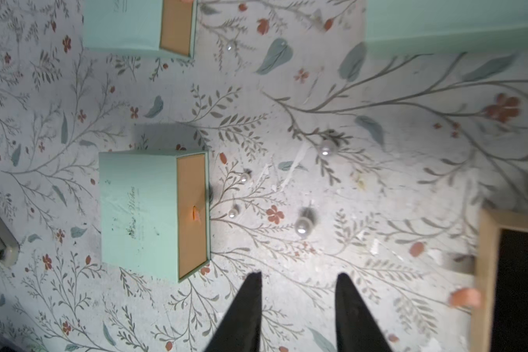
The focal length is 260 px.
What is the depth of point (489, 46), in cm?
14.3
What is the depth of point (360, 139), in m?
0.181
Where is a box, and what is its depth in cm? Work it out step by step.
Position in the image: (154, 204)
Edges: (153, 151), (156, 277)
Span in the image = √((156 - 153)² + (277 - 151)²) = 126 px
Actual span ≈ 9.3 cm
Distance = focal length · actual span / span in the image = 260 · 9.3 / 126 = 19.2 cm
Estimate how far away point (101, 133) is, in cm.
28.0
